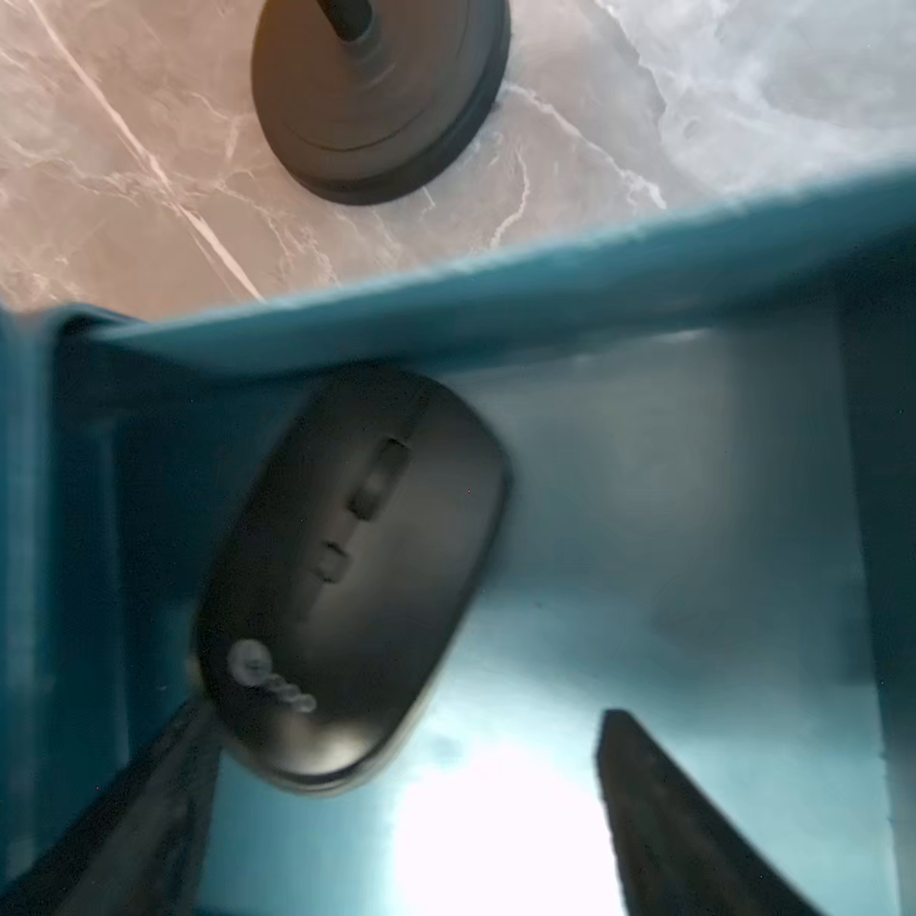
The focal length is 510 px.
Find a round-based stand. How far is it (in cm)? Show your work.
Pixel: (378, 78)
Edges: (255, 102), (492, 102)
Apparent span = 492 - 255 = 237 px
Actual span ≈ 10.5 cm
Distance = focal length · actual span / apparent span = 510 · 10.5 / 237 = 22.6 cm
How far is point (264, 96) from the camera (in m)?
0.23
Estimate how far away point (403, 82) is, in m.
0.20
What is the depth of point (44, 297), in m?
0.29
